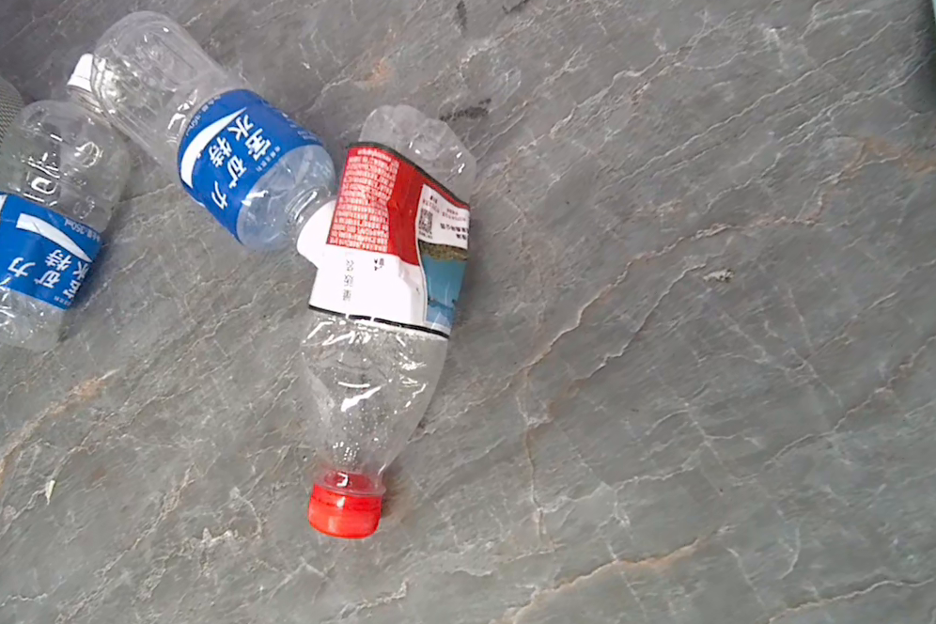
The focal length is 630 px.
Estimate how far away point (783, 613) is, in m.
0.230
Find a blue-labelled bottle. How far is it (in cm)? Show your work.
Location: (255, 167)
Opposite edges: (99, 42), (310, 215)
Apparent span = √((310 - 99)² + (215 - 42)²) = 273 px
True span ≈ 13.6 cm
Depth = focal length · true span / apparent span = 630 · 13.6 / 273 = 31.4 cm
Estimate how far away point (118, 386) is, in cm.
36.8
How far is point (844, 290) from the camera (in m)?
0.246
